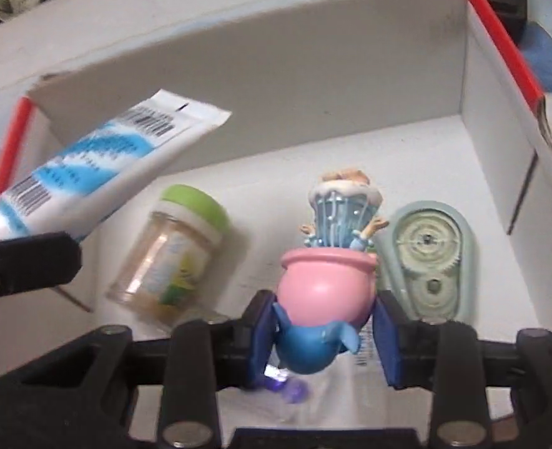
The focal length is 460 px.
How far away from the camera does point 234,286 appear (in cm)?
28.5

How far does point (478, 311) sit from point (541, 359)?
0.590 feet

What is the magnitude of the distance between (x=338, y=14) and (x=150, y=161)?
141 millimetres

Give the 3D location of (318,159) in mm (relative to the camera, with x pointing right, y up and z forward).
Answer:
(29, 45, 317)

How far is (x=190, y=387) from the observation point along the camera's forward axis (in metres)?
0.07

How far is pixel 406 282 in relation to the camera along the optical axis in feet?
0.80

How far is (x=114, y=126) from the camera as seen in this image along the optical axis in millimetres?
183

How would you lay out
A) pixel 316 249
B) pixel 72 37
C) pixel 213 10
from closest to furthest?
pixel 316 249 → pixel 213 10 → pixel 72 37

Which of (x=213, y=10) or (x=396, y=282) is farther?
(x=213, y=10)

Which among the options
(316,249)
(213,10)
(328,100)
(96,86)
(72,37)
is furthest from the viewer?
(72,37)

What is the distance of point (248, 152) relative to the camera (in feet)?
1.08

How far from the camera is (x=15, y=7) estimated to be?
1082mm

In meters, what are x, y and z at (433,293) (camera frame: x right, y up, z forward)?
(0.083, -0.038, 0.238)

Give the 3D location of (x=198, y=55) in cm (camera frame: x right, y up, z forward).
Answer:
(-4.7, 9.7, 25.7)

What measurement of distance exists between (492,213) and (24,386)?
0.27m

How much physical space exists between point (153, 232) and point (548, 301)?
0.725ft

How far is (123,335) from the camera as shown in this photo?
93 millimetres

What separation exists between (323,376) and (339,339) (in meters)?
0.12

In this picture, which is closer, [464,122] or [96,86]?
[96,86]

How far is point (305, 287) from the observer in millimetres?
138

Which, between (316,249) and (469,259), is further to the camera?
(469,259)

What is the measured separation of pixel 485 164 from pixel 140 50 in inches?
8.79

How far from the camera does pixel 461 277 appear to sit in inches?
9.39
